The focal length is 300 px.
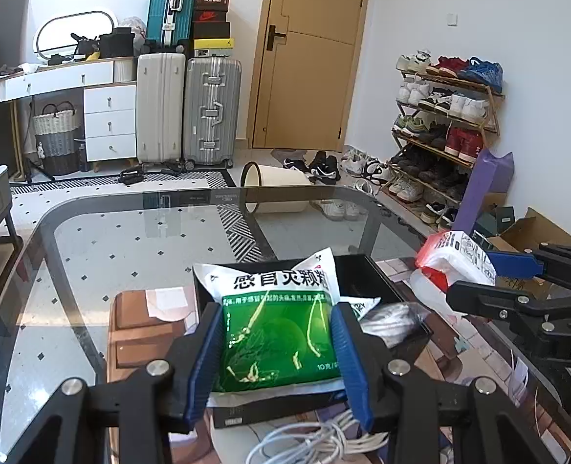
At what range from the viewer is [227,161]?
1.952 m

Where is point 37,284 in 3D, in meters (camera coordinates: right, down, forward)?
(-0.311, 0.067, 0.277)

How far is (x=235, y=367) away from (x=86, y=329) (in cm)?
23.9

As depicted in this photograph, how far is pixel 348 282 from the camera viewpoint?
0.311m

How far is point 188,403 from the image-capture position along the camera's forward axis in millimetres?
64

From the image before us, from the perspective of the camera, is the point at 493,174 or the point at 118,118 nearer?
the point at 493,174

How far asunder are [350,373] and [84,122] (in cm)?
211.2

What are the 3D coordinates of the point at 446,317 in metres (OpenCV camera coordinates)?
(0.208, 0.110, 0.337)

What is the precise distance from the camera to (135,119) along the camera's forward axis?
5.189 ft

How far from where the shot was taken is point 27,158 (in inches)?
60.29

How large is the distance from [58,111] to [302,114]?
76.13 inches

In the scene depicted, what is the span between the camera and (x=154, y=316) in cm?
27.9

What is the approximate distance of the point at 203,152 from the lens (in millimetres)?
1828

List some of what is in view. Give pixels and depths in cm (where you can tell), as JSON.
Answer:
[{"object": "white suitcase", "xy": [161, 108], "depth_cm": 159.4}, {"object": "green-and-white sachet", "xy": [276, 338], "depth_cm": 10.9}, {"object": "wooden door", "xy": [314, 39], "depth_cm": 210.3}, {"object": "silver suitcase", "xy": [212, 110], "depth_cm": 169.8}, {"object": "glass tabletop", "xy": [95, 250]}, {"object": "white coiled cable", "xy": [316, 445]}]

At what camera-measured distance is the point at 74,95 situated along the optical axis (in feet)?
4.689

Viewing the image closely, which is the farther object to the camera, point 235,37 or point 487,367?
point 235,37

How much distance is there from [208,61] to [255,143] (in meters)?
0.953

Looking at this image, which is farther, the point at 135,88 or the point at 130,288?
the point at 135,88
